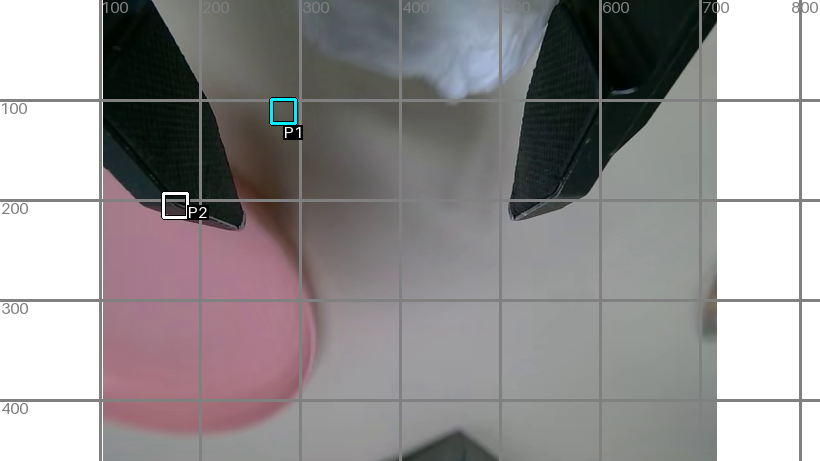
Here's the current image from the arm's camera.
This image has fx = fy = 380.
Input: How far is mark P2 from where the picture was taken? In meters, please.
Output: 0.07
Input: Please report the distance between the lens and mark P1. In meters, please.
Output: 0.13
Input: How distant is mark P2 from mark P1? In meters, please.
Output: 0.06
